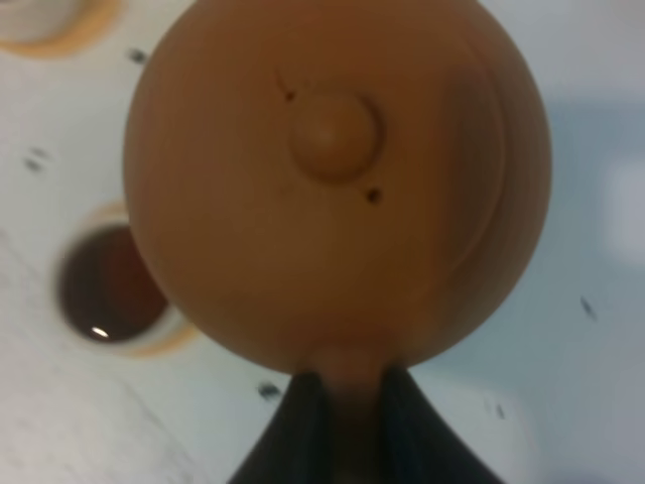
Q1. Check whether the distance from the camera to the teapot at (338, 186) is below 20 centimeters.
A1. Yes.

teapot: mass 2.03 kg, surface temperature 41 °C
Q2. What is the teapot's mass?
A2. The teapot's mass is 2.03 kg.

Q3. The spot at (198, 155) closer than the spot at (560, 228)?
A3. Yes.

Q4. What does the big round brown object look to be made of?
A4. It looks like it is made of clay or ceramic.

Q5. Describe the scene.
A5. A brown teapot with a round knob on its lid is seen from above, with dark gripper fingers at the bottom edge of the view. To its left is a small cup of dark liquid, and part of another pale object shows in the top left corner. They sit on a pale surface with scattered dark marks.

